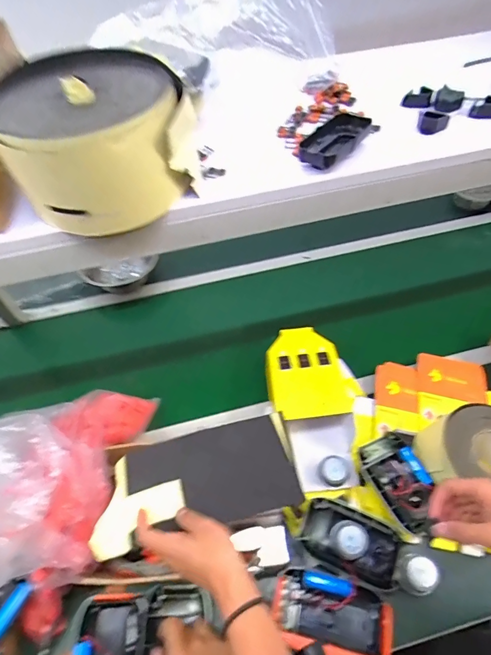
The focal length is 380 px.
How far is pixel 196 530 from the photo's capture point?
17.88 inches

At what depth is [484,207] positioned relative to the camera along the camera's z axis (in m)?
1.088

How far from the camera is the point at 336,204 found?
0.472 meters

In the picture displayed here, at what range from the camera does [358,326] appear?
39.87 inches

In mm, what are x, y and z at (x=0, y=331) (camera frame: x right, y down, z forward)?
(-652, 11, 1007)

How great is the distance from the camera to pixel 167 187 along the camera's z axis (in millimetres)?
407

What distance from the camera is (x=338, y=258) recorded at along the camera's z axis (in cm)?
109.6

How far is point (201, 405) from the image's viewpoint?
853 millimetres

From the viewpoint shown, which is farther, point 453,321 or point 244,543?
point 453,321

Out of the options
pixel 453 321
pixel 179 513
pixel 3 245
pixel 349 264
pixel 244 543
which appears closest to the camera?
pixel 3 245

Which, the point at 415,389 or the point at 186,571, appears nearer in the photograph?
the point at 186,571

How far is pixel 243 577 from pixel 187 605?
0.249 metres

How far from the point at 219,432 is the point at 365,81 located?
0.773 metres

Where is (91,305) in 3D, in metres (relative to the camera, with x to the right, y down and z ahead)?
(-0.433, -0.061, 1.063)

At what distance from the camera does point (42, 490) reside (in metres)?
0.568

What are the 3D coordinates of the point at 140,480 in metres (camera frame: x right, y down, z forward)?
(-0.160, 0.233, 0.575)

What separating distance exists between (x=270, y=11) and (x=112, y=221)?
40.2 centimetres

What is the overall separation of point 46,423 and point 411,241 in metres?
1.038

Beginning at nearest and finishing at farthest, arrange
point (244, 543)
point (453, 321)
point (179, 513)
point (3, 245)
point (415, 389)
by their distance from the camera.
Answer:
point (3, 245)
point (179, 513)
point (244, 543)
point (415, 389)
point (453, 321)

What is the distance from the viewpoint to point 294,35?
53.9 centimetres

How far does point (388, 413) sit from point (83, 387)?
64.7cm

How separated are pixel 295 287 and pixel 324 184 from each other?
674 mm

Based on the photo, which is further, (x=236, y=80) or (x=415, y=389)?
(x=415, y=389)
